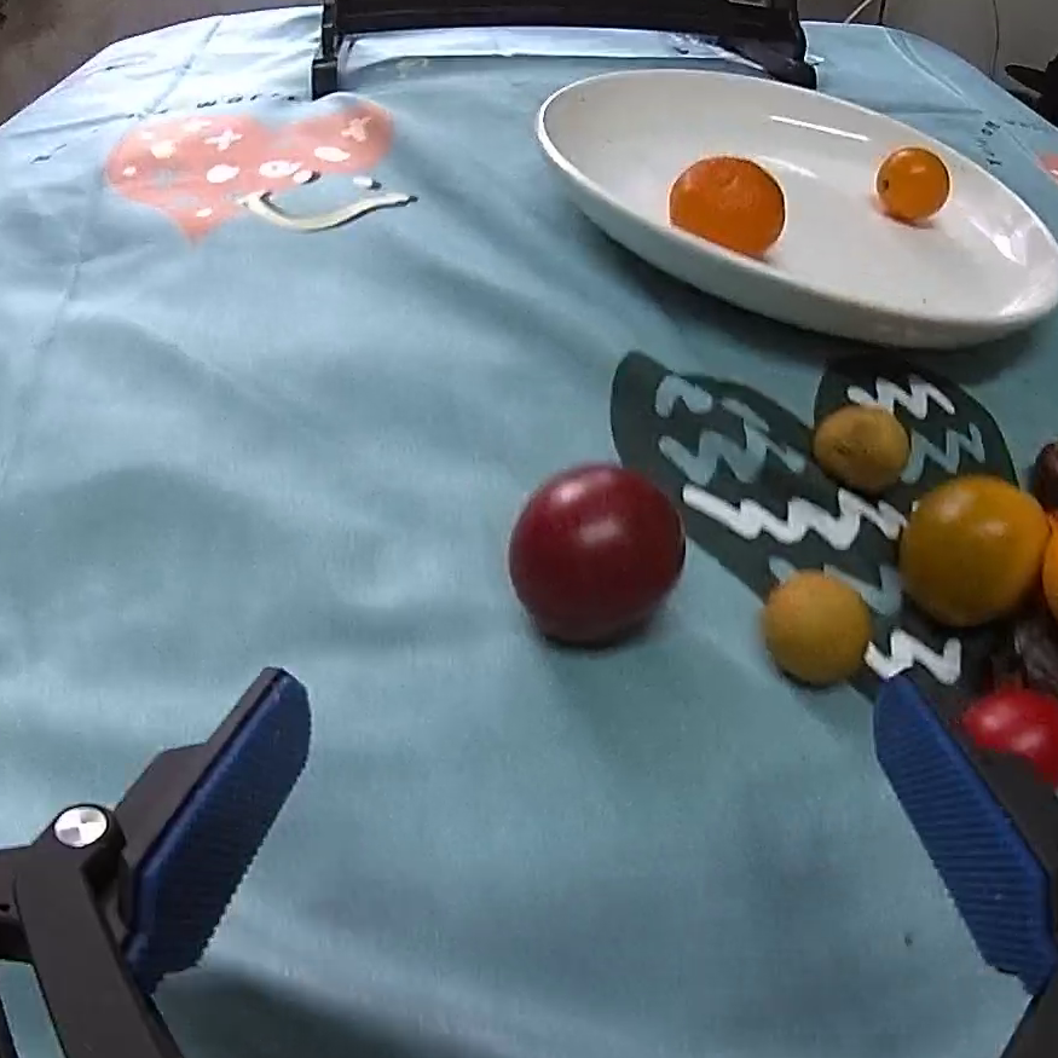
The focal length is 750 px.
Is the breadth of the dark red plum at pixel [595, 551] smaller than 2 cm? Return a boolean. False
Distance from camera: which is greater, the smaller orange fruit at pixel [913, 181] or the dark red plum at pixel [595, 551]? The smaller orange fruit
